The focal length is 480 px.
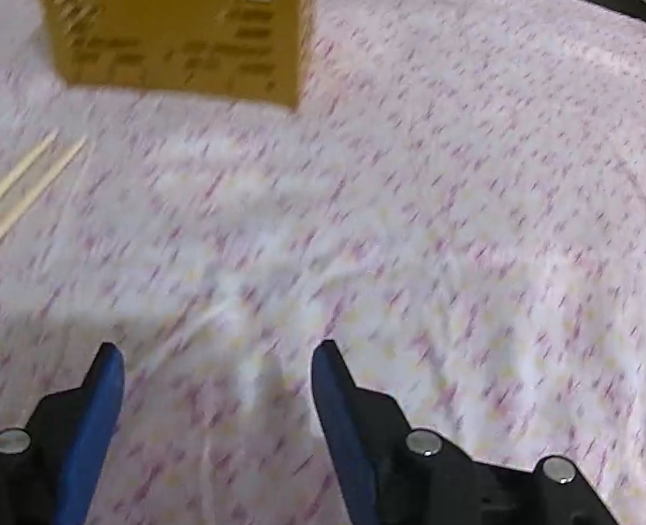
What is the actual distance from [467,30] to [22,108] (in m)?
0.319

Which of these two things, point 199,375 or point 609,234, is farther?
point 609,234

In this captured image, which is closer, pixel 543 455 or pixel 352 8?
pixel 543 455

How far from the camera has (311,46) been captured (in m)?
0.280

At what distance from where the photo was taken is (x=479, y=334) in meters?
0.179

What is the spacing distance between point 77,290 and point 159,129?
103 millimetres

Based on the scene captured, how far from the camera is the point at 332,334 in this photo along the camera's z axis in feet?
0.573

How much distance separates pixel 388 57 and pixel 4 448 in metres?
0.297

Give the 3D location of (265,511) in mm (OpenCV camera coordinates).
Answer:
(-14, 79, 136)

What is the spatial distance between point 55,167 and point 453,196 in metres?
0.196

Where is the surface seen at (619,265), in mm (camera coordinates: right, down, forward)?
(151, 4, 206)

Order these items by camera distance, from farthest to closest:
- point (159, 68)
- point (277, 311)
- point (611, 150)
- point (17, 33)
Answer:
point (17, 33) → point (611, 150) → point (159, 68) → point (277, 311)

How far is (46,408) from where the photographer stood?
0.081 m

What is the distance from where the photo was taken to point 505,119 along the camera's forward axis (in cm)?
26.3

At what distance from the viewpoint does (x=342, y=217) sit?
20.8cm

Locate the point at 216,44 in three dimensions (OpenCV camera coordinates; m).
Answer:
(-0.052, -0.113, 0.225)

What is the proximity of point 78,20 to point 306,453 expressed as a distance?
24.5 centimetres

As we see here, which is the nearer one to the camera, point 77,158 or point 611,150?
point 77,158

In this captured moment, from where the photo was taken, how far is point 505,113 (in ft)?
0.877

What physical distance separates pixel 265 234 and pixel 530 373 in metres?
0.123

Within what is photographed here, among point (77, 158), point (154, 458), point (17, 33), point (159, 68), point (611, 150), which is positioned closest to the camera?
point (154, 458)

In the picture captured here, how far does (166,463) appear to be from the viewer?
14.0 centimetres

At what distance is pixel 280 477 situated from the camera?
5.62 inches
